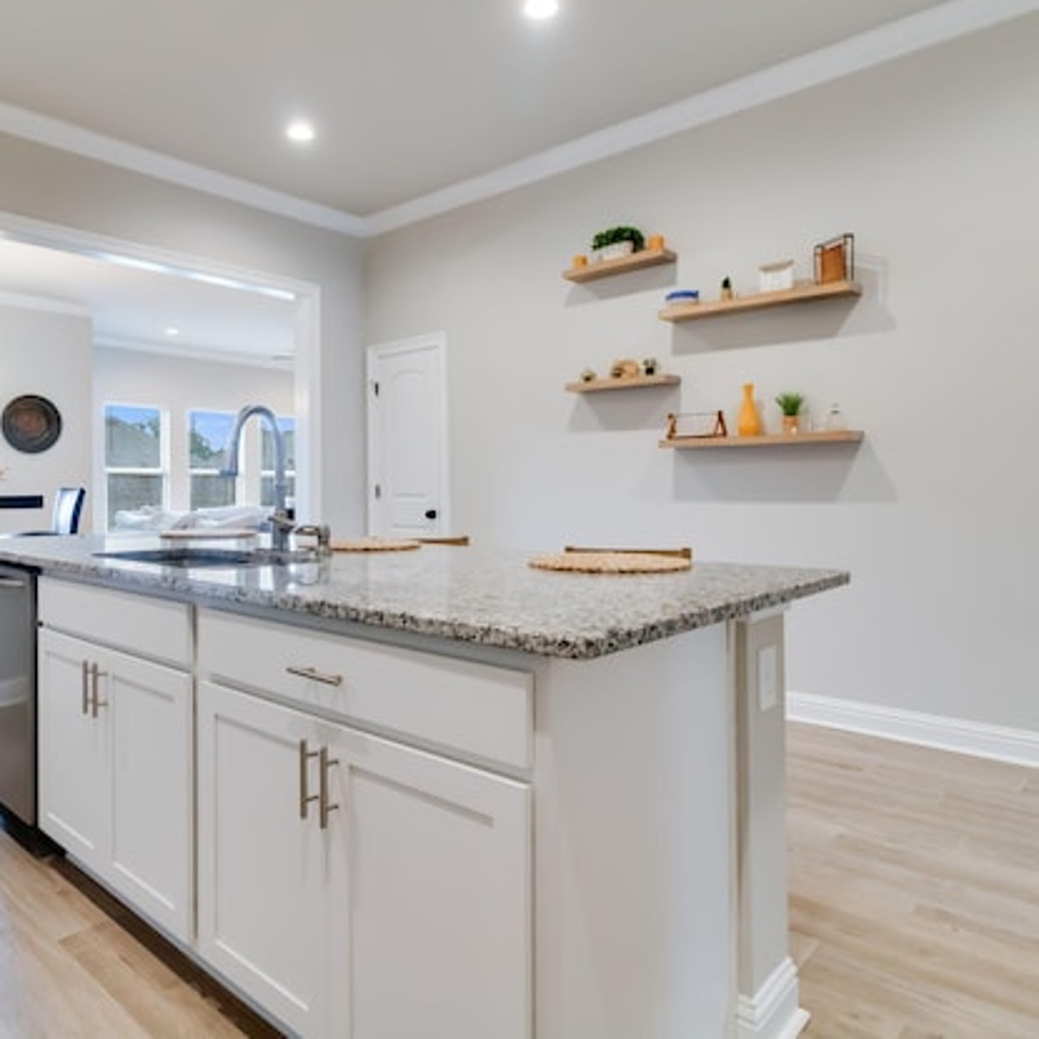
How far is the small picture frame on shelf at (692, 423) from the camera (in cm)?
362.9
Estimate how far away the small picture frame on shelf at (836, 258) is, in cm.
313.3
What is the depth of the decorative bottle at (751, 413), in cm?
337.7
